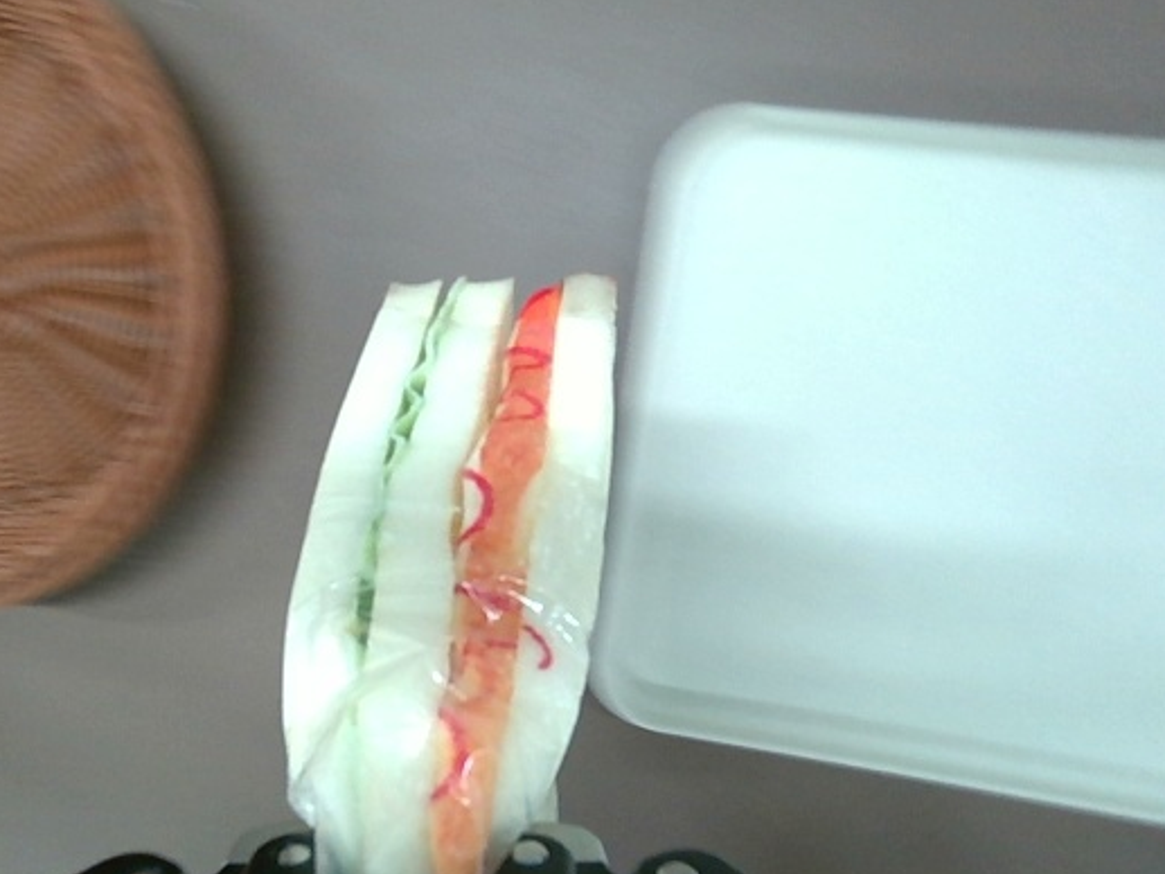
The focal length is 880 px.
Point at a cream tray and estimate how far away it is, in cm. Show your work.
Pixel: (920, 444)
Endpoints: (899, 774), (956, 123)
Size in pixels = sqrt((956 - 899)^2 + (774 - 123)^2) = 653 px
Actual size: about 27.2 cm
Distance = focal length * actual size / size in pixels = 880 * 27.2 / 653 = 36.7 cm
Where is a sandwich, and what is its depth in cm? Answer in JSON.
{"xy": [460, 604], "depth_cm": 12.9}
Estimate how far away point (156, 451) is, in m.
0.361
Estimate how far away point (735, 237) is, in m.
0.356
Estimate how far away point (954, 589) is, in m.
0.368
